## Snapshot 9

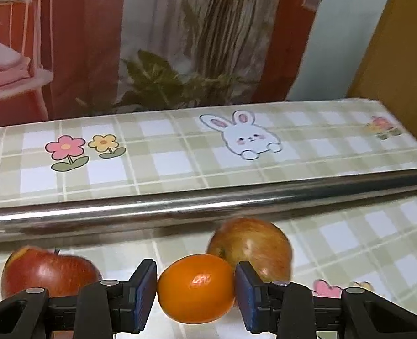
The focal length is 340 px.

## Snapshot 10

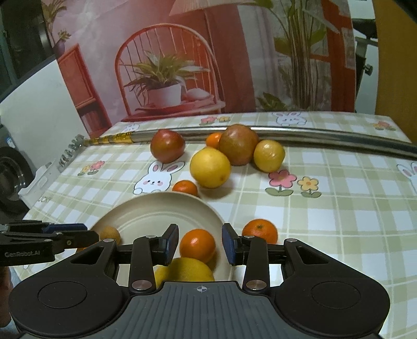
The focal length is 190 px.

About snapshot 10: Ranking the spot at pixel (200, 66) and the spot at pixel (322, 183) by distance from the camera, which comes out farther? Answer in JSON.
{"value": "spot at pixel (200, 66)"}

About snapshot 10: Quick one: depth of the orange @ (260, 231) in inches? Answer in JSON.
{"value_in": 7.1}

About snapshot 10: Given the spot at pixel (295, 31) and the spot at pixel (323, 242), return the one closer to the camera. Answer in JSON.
{"value": "spot at pixel (323, 242)"}

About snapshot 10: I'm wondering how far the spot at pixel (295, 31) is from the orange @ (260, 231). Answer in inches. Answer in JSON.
{"value_in": 24.8}

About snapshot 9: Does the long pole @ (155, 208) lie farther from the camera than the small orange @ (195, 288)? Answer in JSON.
{"value": true}

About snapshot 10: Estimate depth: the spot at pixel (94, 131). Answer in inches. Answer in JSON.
{"value_in": 35.4}

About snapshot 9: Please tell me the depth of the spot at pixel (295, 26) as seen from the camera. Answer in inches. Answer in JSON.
{"value_in": 24.1}

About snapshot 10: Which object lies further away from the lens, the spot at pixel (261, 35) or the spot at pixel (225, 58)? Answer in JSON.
{"value": "spot at pixel (225, 58)"}

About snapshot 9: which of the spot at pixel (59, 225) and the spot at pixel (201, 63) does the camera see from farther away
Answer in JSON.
{"value": "spot at pixel (201, 63)"}

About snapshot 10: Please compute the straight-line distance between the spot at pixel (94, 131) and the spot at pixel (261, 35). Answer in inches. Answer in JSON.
{"value_in": 35.1}

